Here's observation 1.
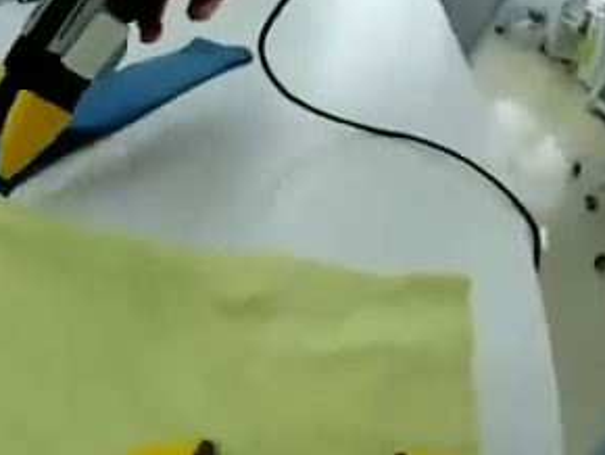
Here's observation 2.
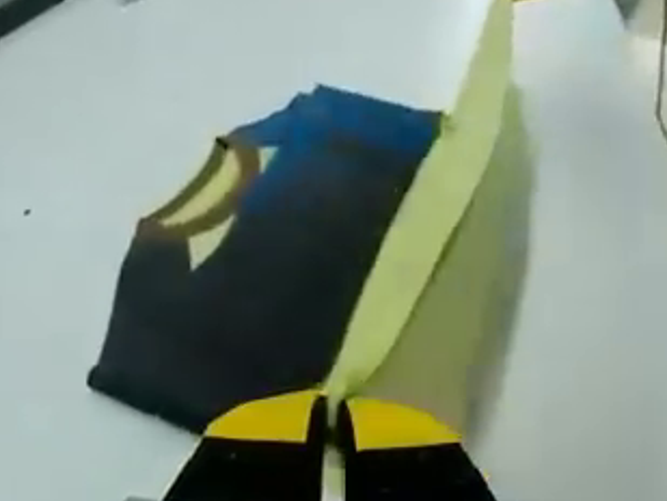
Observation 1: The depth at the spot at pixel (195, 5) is 24.7 centimeters.
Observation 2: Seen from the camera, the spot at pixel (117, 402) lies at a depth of 26.2 centimeters.
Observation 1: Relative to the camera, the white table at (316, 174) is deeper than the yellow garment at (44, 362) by 10.8 centimeters.
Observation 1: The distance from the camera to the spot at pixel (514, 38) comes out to 447.5 centimeters.
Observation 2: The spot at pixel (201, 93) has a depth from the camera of 50.3 centimeters.
